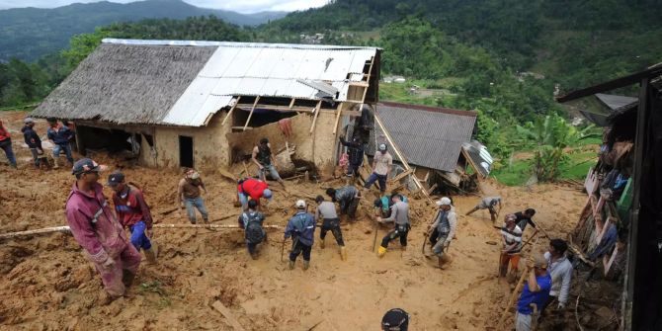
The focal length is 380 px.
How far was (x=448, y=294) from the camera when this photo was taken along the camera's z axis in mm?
7551

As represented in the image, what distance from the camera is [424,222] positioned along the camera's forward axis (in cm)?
1055

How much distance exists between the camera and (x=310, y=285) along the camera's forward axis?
738 centimetres

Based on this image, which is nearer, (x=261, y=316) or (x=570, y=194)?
(x=261, y=316)

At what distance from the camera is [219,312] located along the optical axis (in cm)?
608

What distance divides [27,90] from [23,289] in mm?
39456

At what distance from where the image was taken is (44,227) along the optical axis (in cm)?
761

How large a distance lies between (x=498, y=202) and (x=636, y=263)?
6.98 m

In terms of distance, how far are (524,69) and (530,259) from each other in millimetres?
64581

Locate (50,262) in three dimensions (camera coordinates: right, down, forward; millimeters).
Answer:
(-4480, 1549, 6133)

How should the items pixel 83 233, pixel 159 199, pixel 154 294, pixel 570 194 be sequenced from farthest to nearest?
1. pixel 570 194
2. pixel 159 199
3. pixel 154 294
4. pixel 83 233

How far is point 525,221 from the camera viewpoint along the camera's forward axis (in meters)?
8.82

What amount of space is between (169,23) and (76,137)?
70.8 m

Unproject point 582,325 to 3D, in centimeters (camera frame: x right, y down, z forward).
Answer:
(403, 256, 614)

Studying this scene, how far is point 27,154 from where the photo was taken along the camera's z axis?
13117 millimetres

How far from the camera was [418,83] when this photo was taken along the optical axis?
5475cm

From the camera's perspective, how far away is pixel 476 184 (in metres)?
18.4

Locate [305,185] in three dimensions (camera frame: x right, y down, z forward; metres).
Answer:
(-0.76, 0.60, 11.62)

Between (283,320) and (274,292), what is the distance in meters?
0.67

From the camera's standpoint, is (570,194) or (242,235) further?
(570,194)

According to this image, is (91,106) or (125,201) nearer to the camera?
(125,201)

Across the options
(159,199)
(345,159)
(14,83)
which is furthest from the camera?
(14,83)

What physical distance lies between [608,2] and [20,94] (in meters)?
86.8
